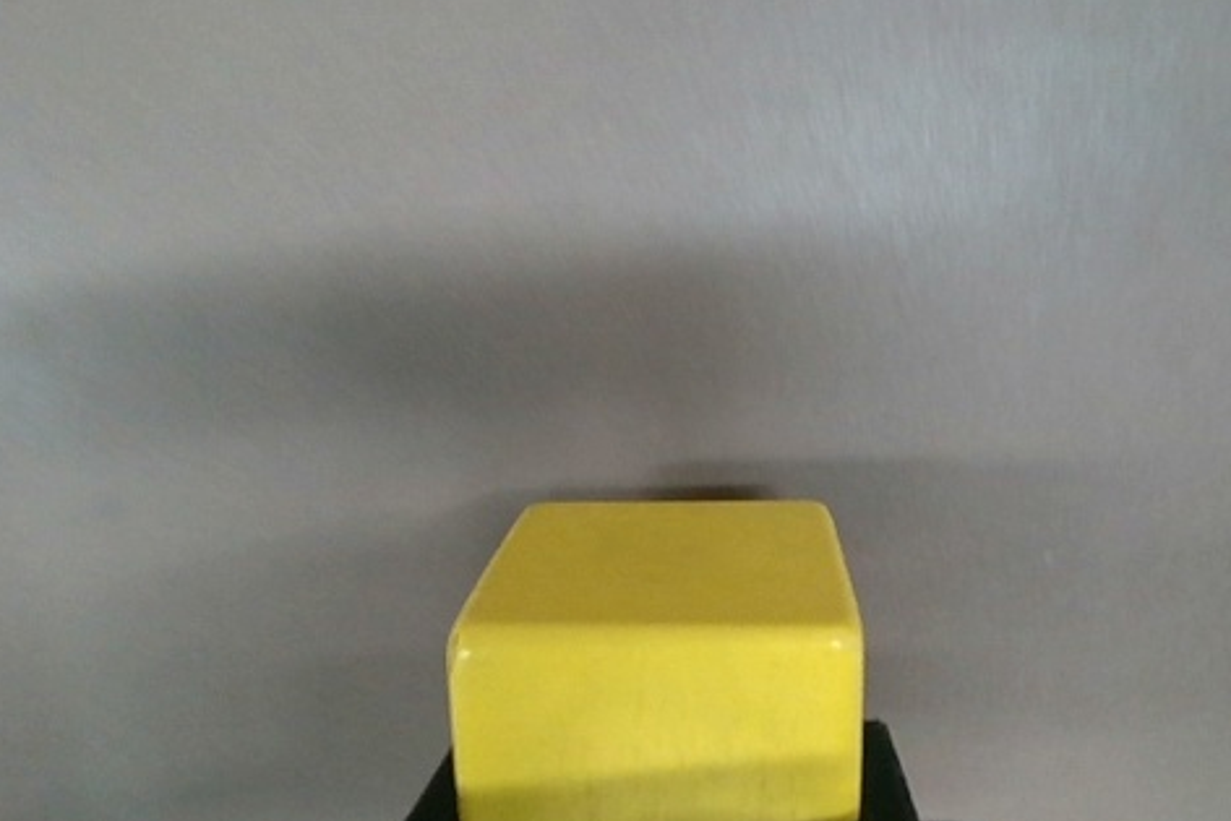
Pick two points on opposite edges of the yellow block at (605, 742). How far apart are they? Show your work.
Actual size ≈ 4.9 cm
Edge pixels: (455, 742), (859, 742)
Apparent size = 859 - 455 = 404 px
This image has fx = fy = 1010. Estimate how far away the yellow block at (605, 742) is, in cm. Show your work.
Distance = focal length × actual size / apparent size = 1010 × 4.9 / 404 = 12.2 cm
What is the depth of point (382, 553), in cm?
18.5
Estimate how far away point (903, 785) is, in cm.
13.6
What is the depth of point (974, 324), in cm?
18.0
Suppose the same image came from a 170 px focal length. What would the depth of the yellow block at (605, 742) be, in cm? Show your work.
Distance = focal length × actual size / apparent size = 170 × 4.9 / 404 = 2.1 cm
